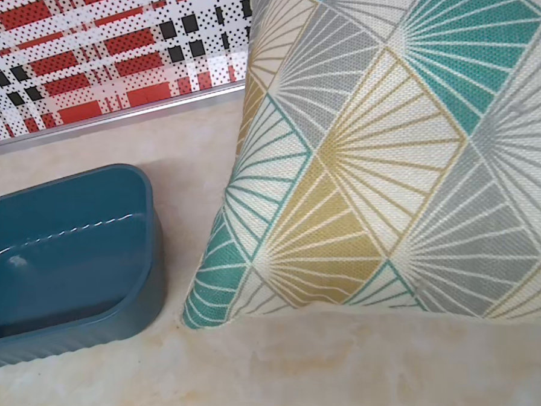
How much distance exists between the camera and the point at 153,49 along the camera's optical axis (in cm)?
55.7

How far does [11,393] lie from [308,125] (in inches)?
13.41

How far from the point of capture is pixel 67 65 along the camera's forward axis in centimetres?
55.2

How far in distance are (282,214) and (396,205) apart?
0.213ft

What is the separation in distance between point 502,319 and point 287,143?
16.4 centimetres

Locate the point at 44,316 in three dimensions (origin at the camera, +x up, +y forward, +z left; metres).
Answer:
(-0.108, 0.375, 0.230)

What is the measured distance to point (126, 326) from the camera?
12.81 inches

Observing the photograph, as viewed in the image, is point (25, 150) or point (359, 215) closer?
point (359, 215)

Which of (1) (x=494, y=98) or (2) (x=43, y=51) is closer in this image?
(1) (x=494, y=98)

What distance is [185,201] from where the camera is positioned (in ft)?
1.464

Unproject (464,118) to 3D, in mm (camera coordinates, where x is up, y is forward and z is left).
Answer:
(42, 252, -104)

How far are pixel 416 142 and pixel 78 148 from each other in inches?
17.53

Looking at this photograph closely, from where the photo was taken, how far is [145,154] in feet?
1.649

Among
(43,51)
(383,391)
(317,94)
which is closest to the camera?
(317,94)

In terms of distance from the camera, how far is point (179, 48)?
563 mm

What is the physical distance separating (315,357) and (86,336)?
0.631 ft

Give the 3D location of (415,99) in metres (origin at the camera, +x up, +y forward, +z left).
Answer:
(0.054, 0.258, -0.081)

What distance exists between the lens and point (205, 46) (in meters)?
0.565

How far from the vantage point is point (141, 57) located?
1.842 ft

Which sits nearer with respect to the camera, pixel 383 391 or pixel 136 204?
pixel 383 391

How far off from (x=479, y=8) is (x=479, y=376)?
224 millimetres

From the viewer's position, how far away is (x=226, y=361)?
331 millimetres

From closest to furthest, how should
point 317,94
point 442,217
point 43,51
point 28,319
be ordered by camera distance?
point 442,217, point 317,94, point 28,319, point 43,51
